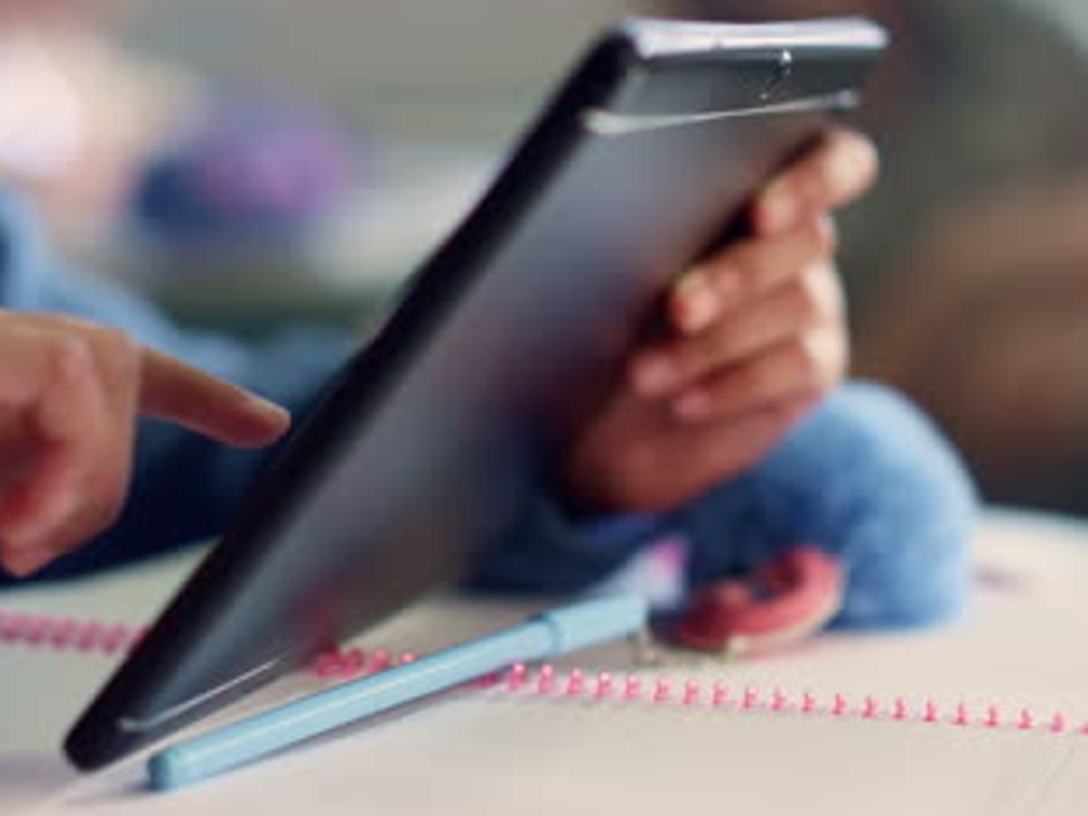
the digital tablet near column 488, row 355 length estimate: 0.190 metres
